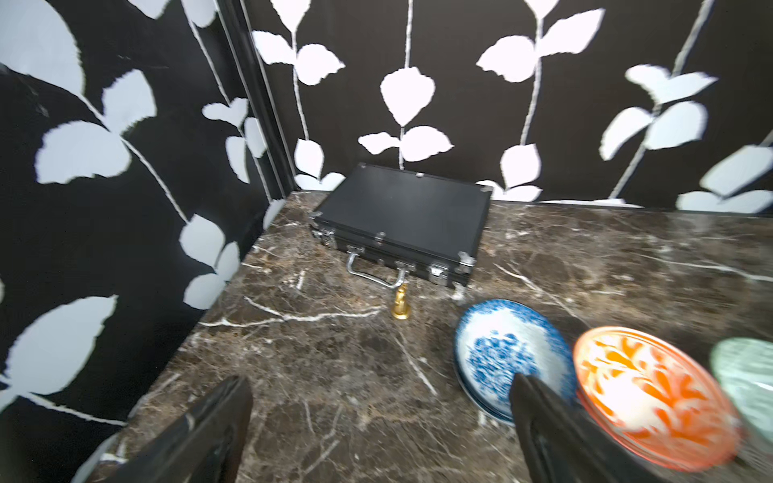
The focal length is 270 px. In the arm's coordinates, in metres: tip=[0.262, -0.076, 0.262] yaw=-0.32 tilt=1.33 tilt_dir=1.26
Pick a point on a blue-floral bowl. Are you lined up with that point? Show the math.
Blue-floral bowl: at (508, 356)
Spot straight below the gripper: below the picture
Gap right in the picture ≈ 0.142 m
Gap up in the picture ≈ 0.116 m
Picture right, in the arm's axes = (cos(yaw), sin(yaw)) = (cos(-0.32), sin(-0.32)) = (0.949, -0.315)
Picture up, in the arm's axes = (-sin(yaw), cos(yaw)) = (0.315, 0.949)
Move = gap right × picture right + gap up × picture up = 0.142 × (0.949, -0.315) + 0.116 × (0.315, 0.949) = (0.171, 0.065) m
New position = tip + move = (0.262, -0.076) + (0.171, 0.065) = (0.433, -0.011) m
Distance to move = √(0.171² + 0.065²) = 0.183 m
Lined up (within 0.02 m)? 0.183 ≥ 0.02, so no
